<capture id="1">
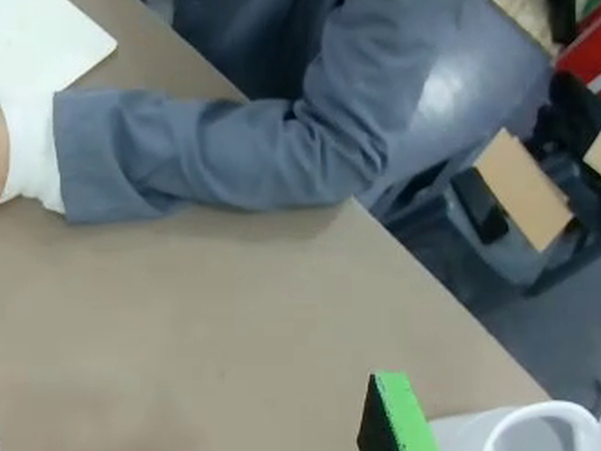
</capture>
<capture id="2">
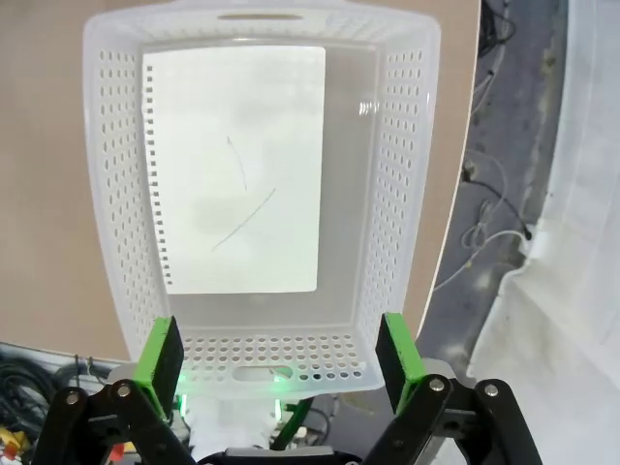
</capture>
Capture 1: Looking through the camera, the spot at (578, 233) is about one hundred forty-seven centimetres away.
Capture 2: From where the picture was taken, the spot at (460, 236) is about one hundred thirty-four centimetres away.
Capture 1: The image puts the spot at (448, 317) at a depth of sixty-one centimetres.
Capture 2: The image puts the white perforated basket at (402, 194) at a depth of twenty-three centimetres.
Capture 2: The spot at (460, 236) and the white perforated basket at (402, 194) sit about one hundred twenty-four centimetres from each other.
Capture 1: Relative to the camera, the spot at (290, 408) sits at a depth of fifty-three centimetres.
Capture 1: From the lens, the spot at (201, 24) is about sixty-five centimetres away.
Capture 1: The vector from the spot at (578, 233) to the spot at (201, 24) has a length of one hundred fourteen centimetres.
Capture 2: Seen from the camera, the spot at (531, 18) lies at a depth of ninety-nine centimetres.
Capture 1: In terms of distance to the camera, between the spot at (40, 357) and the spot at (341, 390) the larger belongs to the spot at (341, 390).
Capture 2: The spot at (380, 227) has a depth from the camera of twenty-eight centimetres.
